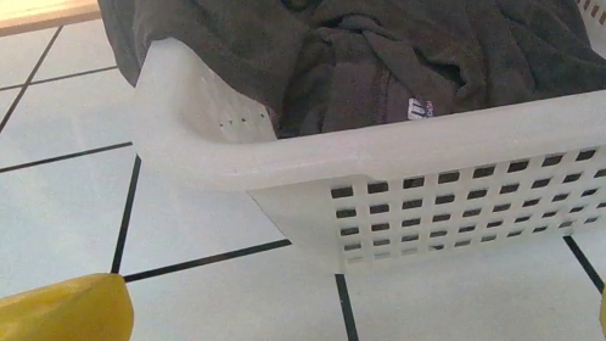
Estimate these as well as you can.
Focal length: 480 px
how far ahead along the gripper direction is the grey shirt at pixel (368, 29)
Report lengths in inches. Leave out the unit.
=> 6.3
